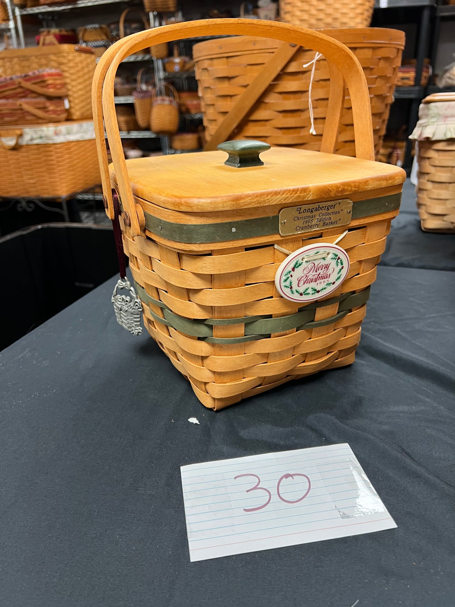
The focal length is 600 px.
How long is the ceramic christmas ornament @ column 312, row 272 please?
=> 5.8 centimeters
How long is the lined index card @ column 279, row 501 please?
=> 13.2 centimeters
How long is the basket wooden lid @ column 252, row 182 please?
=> 21.4 centimeters
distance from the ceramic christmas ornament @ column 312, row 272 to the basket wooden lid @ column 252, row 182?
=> 8.0 centimeters
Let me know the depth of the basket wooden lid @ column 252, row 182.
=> 42.8 centimeters
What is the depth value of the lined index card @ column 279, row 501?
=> 41.4 centimeters
